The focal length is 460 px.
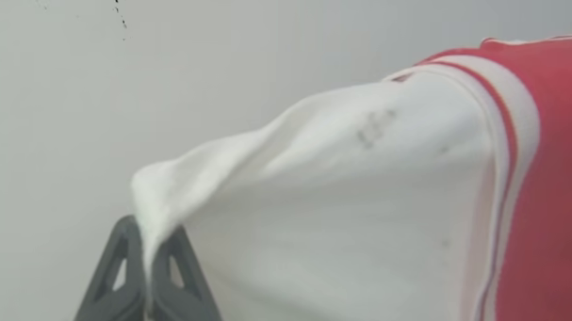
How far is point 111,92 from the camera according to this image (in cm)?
52.2

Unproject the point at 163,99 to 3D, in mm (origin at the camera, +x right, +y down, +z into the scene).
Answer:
(-148, -76, 554)

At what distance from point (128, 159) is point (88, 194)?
0.066 meters

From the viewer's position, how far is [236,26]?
0.585m

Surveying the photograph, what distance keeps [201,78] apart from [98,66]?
4.99 inches

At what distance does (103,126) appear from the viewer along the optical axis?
0.522 m

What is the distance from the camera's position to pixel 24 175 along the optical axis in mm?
486

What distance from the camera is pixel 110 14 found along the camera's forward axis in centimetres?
50.7

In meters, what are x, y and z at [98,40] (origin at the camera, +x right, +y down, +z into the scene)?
(-0.211, -0.139, 0.504)

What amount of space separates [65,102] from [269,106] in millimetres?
259

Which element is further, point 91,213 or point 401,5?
point 401,5

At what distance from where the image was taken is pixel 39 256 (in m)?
0.507

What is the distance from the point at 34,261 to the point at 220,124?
11.39 inches

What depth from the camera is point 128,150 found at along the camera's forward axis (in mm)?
542

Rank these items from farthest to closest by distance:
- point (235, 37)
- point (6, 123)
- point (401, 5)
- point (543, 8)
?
1. point (543, 8)
2. point (401, 5)
3. point (235, 37)
4. point (6, 123)

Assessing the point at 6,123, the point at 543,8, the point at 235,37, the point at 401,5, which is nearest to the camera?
the point at 6,123

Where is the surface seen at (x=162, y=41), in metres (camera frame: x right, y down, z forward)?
(-0.145, -0.142, 0.542)

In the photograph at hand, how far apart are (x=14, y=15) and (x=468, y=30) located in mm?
624

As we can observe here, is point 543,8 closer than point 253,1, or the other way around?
point 253,1

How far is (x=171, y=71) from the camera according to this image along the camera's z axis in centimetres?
55.3

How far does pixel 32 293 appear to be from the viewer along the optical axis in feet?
1.670

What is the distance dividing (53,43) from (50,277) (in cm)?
28.1

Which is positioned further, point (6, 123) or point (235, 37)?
point (235, 37)
